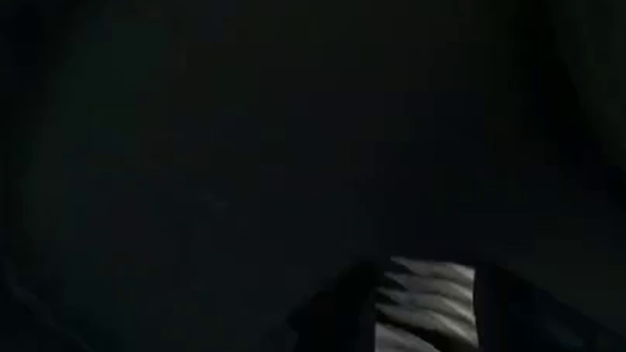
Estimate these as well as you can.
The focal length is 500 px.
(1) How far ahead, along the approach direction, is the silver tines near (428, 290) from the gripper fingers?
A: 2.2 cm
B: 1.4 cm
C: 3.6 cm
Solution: C
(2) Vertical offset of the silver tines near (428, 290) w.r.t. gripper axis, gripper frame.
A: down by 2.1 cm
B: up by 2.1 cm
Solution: A
